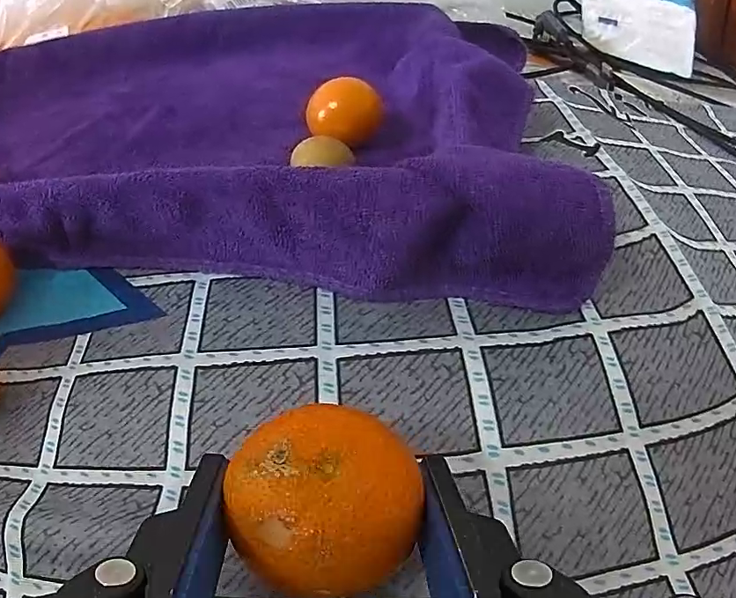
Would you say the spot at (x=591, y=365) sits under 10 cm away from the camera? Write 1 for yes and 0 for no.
0
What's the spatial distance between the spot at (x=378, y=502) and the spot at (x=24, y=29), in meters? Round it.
~0.48 m
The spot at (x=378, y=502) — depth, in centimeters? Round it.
The depth is 9 cm.
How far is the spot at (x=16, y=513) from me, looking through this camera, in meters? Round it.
It's roughly 0.12 m from the lens.
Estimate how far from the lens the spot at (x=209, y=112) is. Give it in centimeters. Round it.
About 27 cm from the camera.
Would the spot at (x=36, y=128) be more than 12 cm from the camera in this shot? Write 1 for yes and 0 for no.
1
